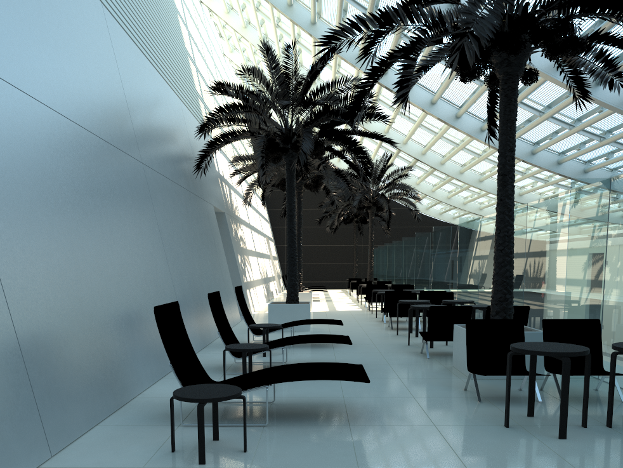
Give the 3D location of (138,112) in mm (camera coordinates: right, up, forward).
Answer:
(-2976, 2052, 10050)

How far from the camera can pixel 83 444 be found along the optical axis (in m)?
4.53

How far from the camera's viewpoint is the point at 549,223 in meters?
9.24

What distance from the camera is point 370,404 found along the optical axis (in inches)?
233

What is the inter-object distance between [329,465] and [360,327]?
383 inches

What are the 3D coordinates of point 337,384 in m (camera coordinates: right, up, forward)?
(0.33, -1.93, 6.96)

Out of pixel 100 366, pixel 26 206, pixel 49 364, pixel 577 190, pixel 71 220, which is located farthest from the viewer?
pixel 577 190

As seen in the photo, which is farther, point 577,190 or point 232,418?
point 577,190

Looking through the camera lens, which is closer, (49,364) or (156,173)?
(49,364)

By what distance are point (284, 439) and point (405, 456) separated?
1093mm

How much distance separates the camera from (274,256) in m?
34.6

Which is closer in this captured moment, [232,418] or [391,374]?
[232,418]

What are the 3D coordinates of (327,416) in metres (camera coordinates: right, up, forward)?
(0.17, -1.84, 5.42)

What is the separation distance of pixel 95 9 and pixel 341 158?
7.14 metres

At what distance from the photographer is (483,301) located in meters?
12.5

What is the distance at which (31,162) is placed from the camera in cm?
541

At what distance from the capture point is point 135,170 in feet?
29.1

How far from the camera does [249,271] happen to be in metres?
20.0

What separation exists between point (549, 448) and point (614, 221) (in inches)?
153

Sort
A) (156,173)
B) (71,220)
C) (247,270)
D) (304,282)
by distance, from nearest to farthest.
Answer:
(71,220) → (156,173) → (247,270) → (304,282)

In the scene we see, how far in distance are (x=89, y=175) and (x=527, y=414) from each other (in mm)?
5641

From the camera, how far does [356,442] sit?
14.9 ft

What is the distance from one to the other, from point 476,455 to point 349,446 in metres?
1.04
